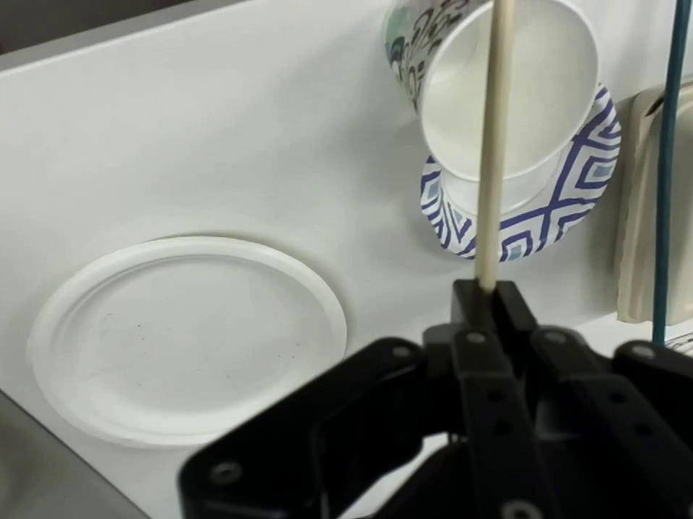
Tell me the distance from the camera to the round purple-and-white patterned dish at pixel x=598, y=169. -> 37.8 centimeters
Tell me the distance from the camera to the pale chopsticks at pixel x=494, y=145. -> 15.5 centimeters
Tell me the distance from the camera to the surface at x=151, y=116. -> 31.8 centimeters
Tell me the distance from the camera to the patterned paper cup at pixel x=548, y=86. -> 25.9 centimeters
